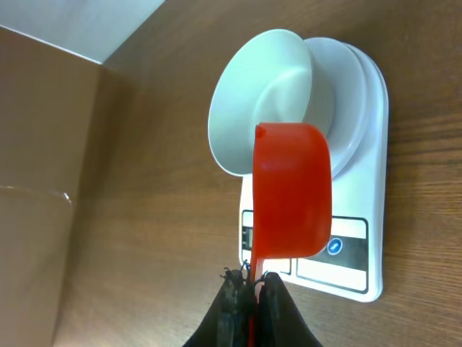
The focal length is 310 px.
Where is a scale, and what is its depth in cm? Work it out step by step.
Position in the image: (342, 271)
Edges: (320, 290), (364, 54)
Size in pixels = sqrt((364 - 320)^2 + (290 - 54)^2) = 240 px
True size ≈ 19.9 cm
Distance = focal length * true size / size in pixels = 310 * 19.9 / 240 = 25.7 cm
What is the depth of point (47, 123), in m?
0.85
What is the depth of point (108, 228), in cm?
66.4
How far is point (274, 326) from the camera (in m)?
0.06
